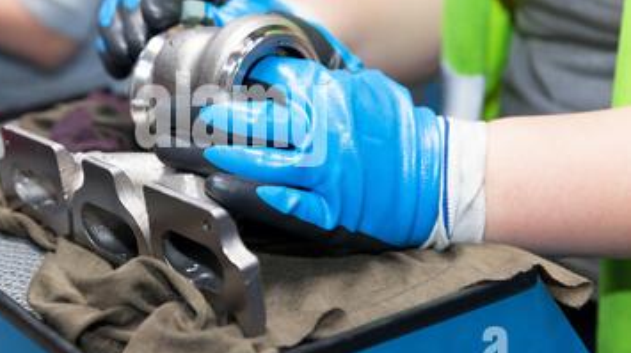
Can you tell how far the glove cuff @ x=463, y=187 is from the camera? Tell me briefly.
Seen from the camera, the glove cuff @ x=463, y=187 lies at a depth of 1.27 m.
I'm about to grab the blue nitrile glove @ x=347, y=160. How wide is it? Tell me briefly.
To fit around the blue nitrile glove @ x=347, y=160, the fingers should spread 0.11 m.
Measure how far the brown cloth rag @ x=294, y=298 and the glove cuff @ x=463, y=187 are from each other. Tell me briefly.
The straight-line distance between the brown cloth rag @ x=294, y=298 and the glove cuff @ x=463, y=187 is 0.14 m.
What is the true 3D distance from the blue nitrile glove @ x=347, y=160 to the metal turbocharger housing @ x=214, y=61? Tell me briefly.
The distance from the blue nitrile glove @ x=347, y=160 to the metal turbocharger housing @ x=214, y=61 is 0.13 m.
